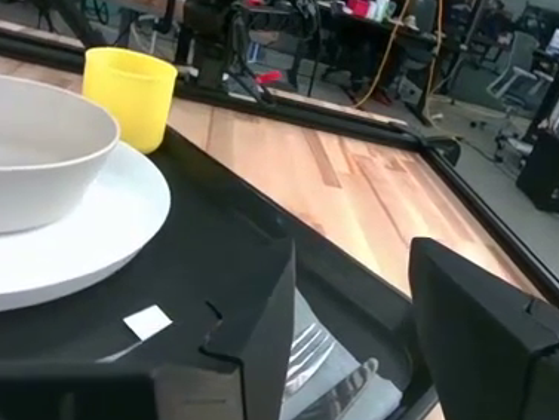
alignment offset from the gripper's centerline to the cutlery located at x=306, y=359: Left 1.8 cm, down 16.0 cm.
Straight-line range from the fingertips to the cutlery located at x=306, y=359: 22.4 cm.
